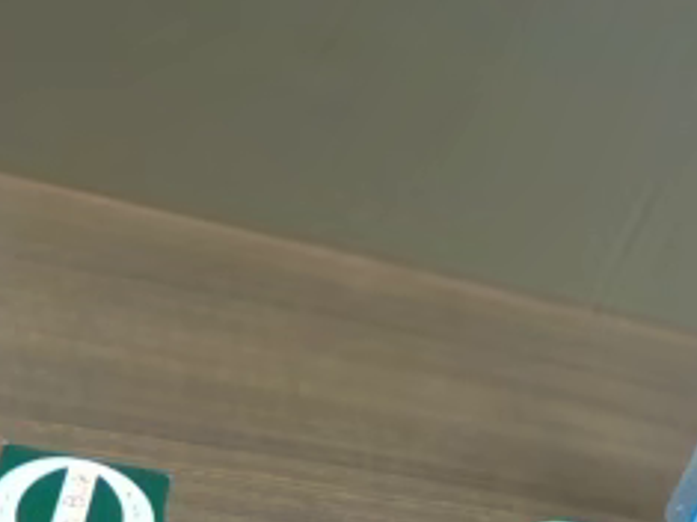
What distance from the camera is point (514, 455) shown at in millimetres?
472

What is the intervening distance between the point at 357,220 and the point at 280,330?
0.131 meters

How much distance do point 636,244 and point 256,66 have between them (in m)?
0.273

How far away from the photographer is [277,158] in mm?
603

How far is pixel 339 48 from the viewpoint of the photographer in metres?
0.575

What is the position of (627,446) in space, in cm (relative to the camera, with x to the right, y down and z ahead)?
(14.8, 9.9, 51.3)

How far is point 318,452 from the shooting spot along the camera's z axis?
16.83 inches

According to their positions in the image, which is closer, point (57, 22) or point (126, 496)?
point (126, 496)

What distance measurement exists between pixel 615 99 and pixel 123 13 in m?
0.296

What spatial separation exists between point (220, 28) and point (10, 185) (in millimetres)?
159

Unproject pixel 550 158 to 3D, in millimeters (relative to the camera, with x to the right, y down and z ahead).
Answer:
(124, -62, 614)

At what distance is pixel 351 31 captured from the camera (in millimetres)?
571

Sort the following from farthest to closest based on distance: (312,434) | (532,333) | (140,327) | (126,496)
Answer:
1. (532,333)
2. (140,327)
3. (312,434)
4. (126,496)

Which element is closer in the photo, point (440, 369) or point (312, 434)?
point (312, 434)

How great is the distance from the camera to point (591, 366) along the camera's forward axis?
586mm

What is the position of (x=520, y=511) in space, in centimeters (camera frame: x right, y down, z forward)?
(7.7, 11.4, 43.2)

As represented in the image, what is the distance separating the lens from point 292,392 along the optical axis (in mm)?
467

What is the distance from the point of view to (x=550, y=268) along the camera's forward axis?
0.649 metres

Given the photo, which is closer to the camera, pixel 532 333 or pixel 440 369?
pixel 440 369

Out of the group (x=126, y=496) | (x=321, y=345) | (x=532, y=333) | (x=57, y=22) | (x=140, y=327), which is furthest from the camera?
(x=532, y=333)

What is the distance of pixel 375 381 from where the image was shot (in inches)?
19.62

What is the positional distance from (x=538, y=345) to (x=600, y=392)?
0.051 metres

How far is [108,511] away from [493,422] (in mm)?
238
